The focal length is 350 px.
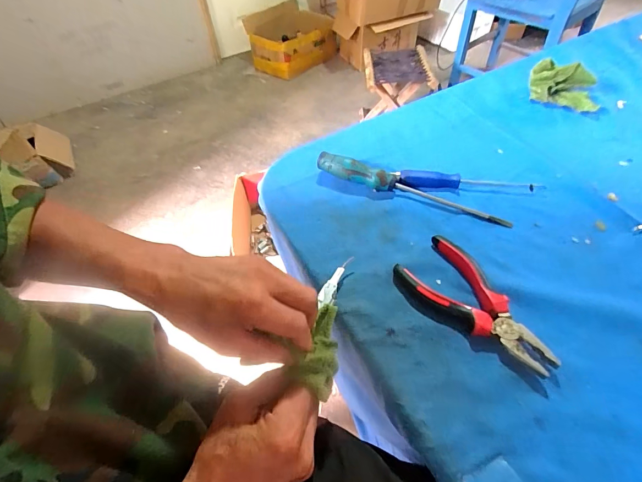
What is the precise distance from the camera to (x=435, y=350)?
1.093 feet

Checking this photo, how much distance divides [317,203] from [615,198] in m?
0.374

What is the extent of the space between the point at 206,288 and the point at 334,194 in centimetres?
25.1

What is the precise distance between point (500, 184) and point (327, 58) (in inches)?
72.17

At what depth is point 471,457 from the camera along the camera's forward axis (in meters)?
0.280

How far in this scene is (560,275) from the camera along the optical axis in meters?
0.379

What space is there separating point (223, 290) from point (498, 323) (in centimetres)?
25.1

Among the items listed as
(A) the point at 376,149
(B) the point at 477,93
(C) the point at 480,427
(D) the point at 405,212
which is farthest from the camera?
(B) the point at 477,93

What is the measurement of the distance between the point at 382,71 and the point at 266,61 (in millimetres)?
817

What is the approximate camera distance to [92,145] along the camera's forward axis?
1.703m

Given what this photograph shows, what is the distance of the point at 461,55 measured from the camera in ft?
5.512

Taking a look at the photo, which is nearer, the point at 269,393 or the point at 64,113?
the point at 269,393

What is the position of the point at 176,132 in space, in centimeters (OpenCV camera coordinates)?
(-74.9, -56.4, 175.6)

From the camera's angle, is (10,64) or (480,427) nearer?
(480,427)

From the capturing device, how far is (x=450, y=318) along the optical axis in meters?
0.351

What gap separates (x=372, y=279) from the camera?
0.387 m

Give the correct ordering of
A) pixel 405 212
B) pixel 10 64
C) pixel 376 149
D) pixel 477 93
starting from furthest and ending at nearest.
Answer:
pixel 10 64 → pixel 477 93 → pixel 376 149 → pixel 405 212

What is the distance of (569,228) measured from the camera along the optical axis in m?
0.419

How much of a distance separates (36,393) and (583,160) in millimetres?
664

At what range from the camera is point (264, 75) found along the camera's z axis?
6.521ft

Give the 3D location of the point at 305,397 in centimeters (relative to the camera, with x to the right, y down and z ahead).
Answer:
(-1.3, 12.8, 29.1)

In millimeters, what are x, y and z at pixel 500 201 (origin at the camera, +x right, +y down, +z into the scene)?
(228, -50, 447)
